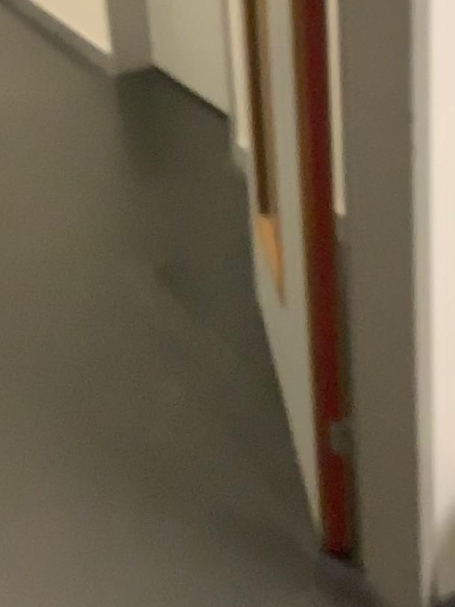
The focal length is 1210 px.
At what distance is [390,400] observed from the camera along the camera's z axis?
1.79 meters

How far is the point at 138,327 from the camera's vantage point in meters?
2.84

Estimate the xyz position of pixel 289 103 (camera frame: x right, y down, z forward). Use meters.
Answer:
(0.10, -0.30, 1.83)

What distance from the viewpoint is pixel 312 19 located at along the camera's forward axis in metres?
1.72

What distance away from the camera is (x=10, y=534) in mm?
2241

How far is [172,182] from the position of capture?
11.6 feet

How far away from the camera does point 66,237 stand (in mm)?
3257

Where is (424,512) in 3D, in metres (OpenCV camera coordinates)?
(0.29, 0.31, 1.88)

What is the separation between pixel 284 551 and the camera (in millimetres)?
2167

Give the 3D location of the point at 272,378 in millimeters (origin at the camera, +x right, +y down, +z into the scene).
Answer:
(94, 155, 2588)

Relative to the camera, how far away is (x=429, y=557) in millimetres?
1913

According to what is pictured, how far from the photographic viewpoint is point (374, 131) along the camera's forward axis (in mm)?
1609
